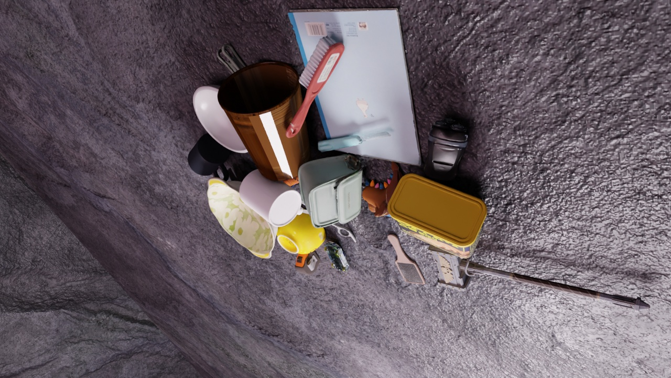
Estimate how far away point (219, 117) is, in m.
0.906
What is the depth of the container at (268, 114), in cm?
81.4
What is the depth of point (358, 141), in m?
0.785
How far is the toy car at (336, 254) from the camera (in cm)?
107.0
